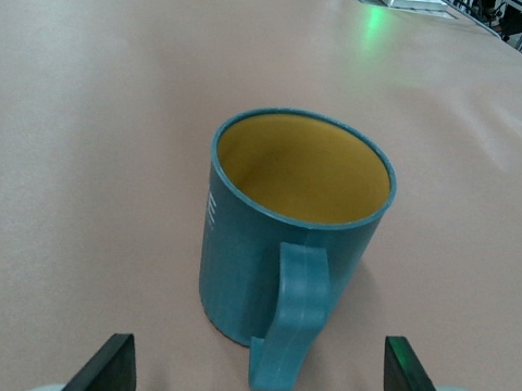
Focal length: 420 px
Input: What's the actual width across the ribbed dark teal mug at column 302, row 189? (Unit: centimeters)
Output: 7.1
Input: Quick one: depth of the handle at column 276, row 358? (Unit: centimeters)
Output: 16.5
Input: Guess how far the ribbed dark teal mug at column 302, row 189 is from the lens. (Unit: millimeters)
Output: 230
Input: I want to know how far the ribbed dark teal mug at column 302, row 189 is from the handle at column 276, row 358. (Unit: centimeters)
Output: 9.3
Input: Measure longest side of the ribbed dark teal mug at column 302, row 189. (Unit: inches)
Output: 4.6
